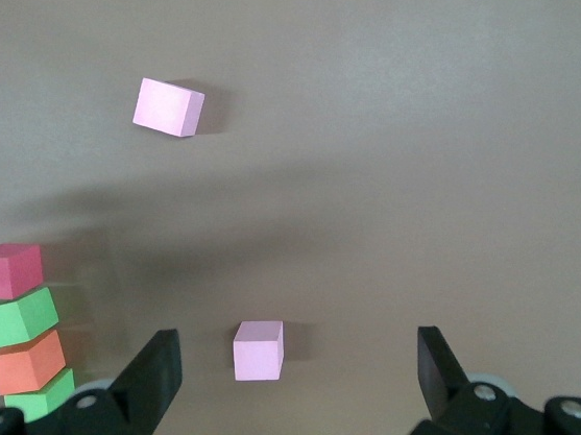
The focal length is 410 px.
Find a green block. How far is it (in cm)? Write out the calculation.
Position in the image: (23, 315)
Endpoints: (13, 301), (28, 342)
Span in the image = sqrt((28 - 13)^2 + (342 - 301)^2) = 44 px
Real span ≈ 6.2 cm
Distance from the camera = focal length * real span / span in the image = 410 * 6.2 / 44 = 57.8 cm
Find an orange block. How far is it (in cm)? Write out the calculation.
Position in the image: (28, 359)
Endpoints: (20, 345), (39, 389)
Span in the image = sqrt((39 - 20)^2 + (389 - 345)^2) = 48 px
Real span ≈ 6.8 cm
Distance from the camera = focal length * real span / span in the image = 410 * 6.8 / 48 = 58.1 cm
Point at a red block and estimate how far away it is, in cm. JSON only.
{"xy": [14, 271], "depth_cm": 54.8}
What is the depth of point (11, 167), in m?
0.582
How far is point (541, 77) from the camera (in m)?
0.549
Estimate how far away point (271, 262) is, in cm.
59.9
